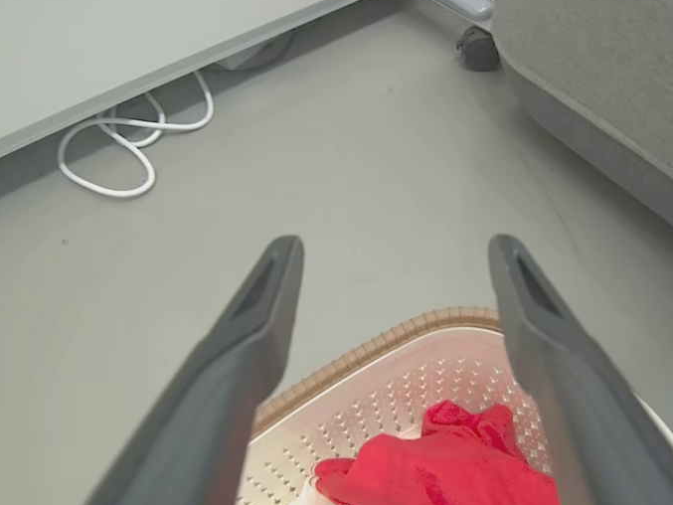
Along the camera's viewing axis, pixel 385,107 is 24.6 inches out.
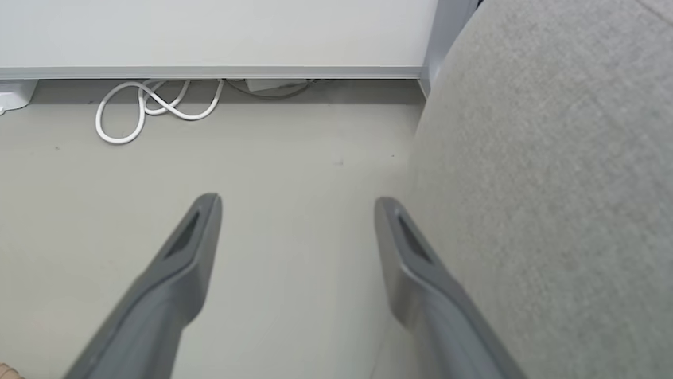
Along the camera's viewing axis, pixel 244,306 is 16.0 inches out.
